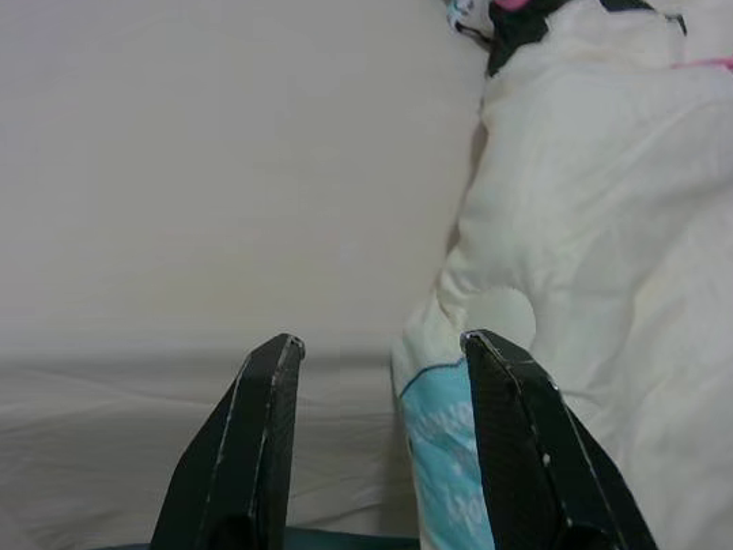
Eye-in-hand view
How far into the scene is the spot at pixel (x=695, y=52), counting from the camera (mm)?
Approximately 462 millimetres.

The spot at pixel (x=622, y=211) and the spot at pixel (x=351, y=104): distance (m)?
Estimated: 0.205 metres.

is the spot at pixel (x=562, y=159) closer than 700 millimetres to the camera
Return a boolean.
True

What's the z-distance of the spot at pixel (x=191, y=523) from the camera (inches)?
2.5 inches, roughly.

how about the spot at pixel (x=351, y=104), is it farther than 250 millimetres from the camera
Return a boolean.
True

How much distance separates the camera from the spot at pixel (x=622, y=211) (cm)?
28.9 centimetres.

